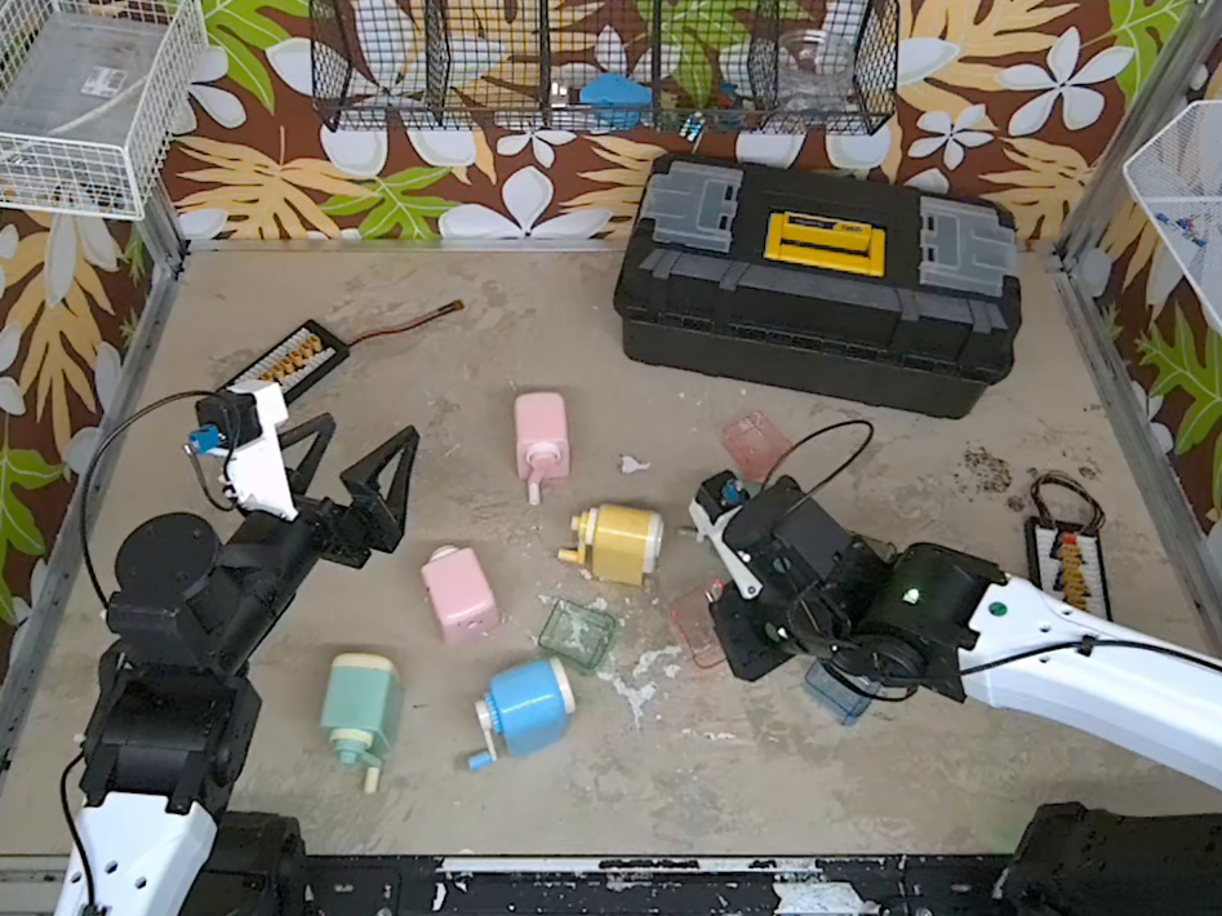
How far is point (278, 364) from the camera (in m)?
1.086
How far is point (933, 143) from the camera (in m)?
1.154
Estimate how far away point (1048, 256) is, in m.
1.253
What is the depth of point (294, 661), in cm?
89.1
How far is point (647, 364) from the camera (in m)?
1.100
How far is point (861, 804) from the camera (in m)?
0.819
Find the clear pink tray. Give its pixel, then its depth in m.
(755, 441), 1.041 m
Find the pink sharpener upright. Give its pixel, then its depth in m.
(540, 416), 0.972 m
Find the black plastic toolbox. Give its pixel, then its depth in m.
(867, 288), 0.951 m
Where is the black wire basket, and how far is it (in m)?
(629, 30), 1.002 m
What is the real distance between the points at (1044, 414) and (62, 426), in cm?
108.8
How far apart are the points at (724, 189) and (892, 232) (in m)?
0.183
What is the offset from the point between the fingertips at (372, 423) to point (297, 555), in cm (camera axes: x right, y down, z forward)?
-3.2, 8.0, -8.4
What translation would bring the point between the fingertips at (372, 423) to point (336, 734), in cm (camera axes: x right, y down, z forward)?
-4.6, 26.6, 7.5
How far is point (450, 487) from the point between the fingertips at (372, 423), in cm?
31.4
